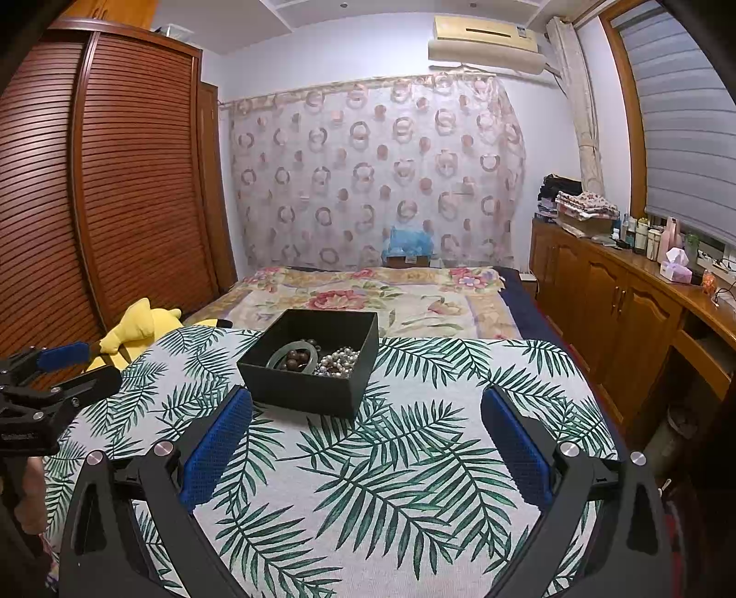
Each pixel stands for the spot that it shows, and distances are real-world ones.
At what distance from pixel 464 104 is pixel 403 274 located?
1.418m

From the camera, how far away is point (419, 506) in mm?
181

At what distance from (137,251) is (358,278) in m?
1.058

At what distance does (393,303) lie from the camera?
3.856ft

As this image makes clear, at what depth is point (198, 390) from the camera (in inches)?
12.46

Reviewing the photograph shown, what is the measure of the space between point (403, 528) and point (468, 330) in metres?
0.841

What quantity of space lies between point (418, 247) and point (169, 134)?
176.2 centimetres

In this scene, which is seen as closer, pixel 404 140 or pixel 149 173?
pixel 149 173

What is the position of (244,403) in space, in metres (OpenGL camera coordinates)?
(-0.050, -0.038, -0.105)

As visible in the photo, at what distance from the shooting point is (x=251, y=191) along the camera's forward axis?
81.48 inches

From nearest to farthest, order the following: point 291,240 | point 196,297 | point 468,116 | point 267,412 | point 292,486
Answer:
point 292,486 < point 267,412 < point 196,297 < point 468,116 < point 291,240

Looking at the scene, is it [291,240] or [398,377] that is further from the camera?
[291,240]

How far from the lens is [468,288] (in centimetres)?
127.0

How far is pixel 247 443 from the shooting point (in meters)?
0.245

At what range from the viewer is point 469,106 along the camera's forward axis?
1571 millimetres

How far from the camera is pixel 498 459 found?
0.680ft

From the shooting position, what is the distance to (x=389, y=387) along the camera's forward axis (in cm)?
31.1

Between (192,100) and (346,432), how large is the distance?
160.4 cm

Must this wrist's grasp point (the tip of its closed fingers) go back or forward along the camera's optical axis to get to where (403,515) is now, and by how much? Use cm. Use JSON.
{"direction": "forward", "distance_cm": 4.6}

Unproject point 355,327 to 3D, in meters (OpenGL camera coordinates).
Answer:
(-0.014, -0.022, -0.363)

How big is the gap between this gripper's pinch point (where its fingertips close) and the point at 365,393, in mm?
185

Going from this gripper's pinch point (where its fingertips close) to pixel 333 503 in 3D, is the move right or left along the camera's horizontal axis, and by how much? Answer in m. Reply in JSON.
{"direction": "left", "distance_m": 0.027}

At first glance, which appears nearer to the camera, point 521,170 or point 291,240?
point 521,170

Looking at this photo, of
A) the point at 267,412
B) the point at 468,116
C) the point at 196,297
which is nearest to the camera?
the point at 267,412

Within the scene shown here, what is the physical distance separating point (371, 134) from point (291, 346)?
6.472ft

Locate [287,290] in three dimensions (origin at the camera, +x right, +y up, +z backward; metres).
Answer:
(-0.399, 0.103, -1.388)

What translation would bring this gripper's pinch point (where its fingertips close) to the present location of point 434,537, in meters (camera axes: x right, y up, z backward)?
(0.049, -0.130, -0.024)
